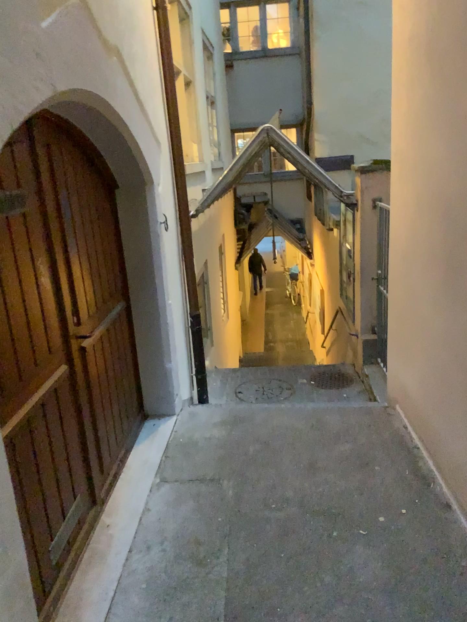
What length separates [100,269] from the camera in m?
3.12

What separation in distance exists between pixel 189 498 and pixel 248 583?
2.37 ft

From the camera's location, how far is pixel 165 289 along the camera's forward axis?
397cm

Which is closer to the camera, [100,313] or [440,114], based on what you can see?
[440,114]

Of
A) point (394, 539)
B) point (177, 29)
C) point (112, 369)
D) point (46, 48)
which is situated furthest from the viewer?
point (177, 29)

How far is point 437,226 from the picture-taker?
279 cm

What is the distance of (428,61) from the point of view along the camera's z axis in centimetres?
280

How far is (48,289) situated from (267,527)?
1.63 meters

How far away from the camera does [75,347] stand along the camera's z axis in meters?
2.62

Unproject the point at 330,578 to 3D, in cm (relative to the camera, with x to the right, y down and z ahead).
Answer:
(45, 125, 235)

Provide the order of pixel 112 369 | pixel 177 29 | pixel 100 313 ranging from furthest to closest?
1. pixel 177 29
2. pixel 112 369
3. pixel 100 313

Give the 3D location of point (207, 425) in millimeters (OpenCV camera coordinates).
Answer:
(-195, 920, 3914)

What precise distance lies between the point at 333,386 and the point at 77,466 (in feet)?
8.49

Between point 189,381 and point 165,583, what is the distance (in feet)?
6.62

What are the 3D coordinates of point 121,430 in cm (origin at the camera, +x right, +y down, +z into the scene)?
(-75, 85, 349)

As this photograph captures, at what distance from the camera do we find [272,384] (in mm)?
4715

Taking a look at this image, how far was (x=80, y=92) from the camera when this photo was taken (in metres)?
2.11

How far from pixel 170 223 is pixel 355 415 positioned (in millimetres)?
2107

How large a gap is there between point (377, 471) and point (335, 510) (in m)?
0.48

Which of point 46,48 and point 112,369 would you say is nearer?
point 46,48

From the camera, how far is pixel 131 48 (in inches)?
121

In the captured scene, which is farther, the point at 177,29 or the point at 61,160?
the point at 177,29

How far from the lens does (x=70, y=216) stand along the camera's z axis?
2686 mm
